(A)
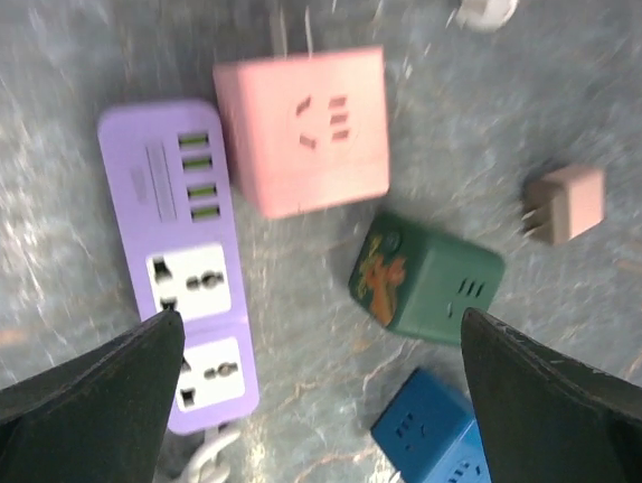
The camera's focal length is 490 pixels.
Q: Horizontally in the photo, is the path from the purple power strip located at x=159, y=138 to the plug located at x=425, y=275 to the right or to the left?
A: right
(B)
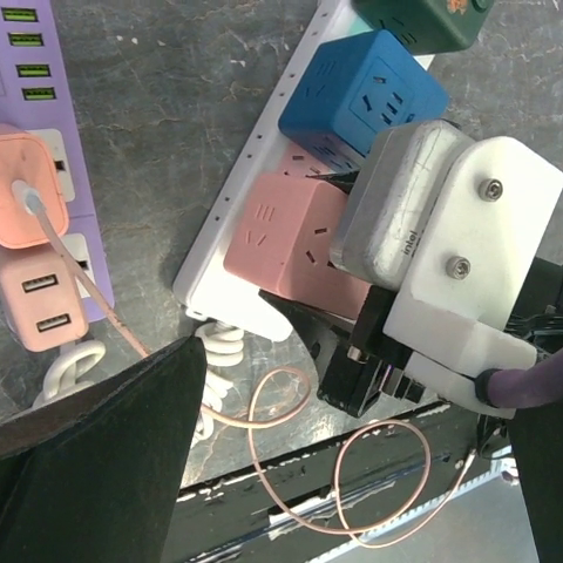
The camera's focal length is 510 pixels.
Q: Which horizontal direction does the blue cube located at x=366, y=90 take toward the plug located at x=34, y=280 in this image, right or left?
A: left
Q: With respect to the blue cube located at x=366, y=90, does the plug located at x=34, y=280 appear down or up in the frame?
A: down
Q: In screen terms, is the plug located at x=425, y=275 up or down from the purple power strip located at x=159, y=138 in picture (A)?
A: down
